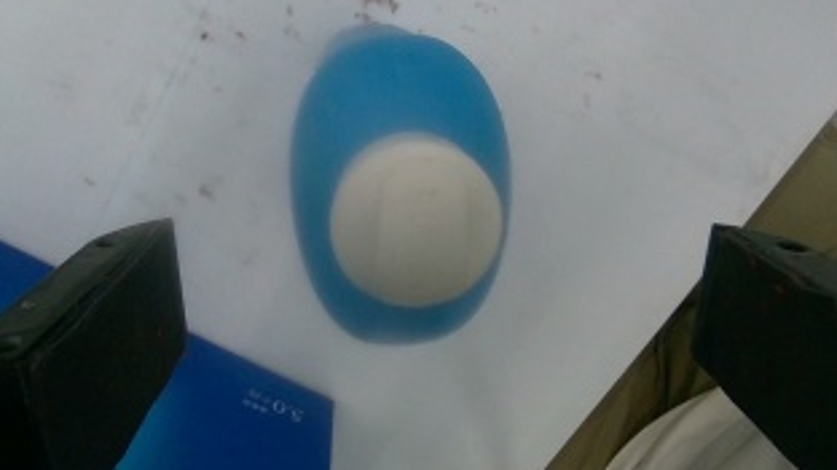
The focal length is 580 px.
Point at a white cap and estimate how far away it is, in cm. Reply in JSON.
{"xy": [417, 218], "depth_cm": 10.0}
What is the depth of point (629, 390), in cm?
49.1
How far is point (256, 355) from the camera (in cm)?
32.8
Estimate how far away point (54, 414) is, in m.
0.064
